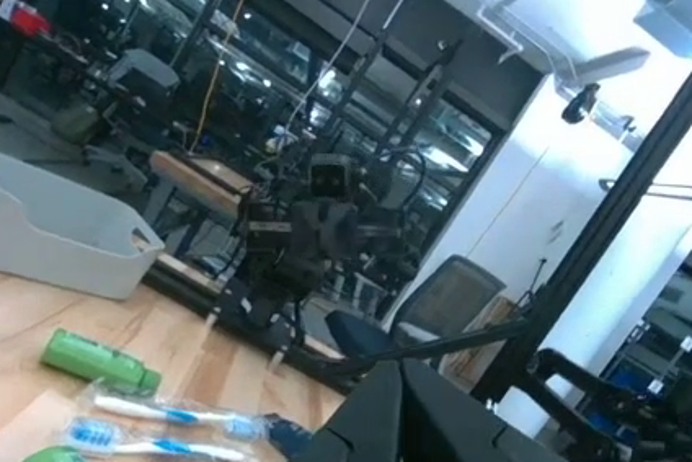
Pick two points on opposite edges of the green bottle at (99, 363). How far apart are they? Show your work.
True span ≈ 9.9 cm
Opposite edges: (48, 344), (157, 386)
Span in pixels = √((157 - 48)² + (386 - 344)²) = 117 px
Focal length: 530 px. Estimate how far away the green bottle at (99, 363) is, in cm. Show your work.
Depth = focal length · true span / span in pixels = 530 · 9.9 / 117 = 44.8 cm
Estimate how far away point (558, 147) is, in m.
4.480
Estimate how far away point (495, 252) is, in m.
4.550
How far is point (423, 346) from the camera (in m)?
0.790
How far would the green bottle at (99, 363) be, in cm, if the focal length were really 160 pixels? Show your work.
Depth = focal length · true span / span in pixels = 160 · 9.9 / 117 = 13.5 cm
